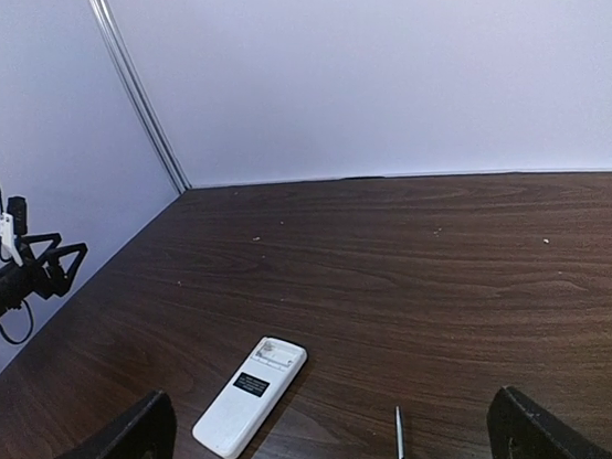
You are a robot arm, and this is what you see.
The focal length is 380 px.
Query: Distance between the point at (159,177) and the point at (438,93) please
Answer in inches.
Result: approximately 27.2 inches
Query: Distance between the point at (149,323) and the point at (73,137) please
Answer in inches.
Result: approximately 18.8 inches
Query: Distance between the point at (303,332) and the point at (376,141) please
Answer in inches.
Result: approximately 14.1 inches
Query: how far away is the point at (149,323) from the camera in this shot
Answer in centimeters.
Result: approximately 49.3 centimeters
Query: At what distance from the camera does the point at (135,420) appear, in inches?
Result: approximately 3.0 inches
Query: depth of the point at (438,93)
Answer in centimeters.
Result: approximately 50.7 centimeters
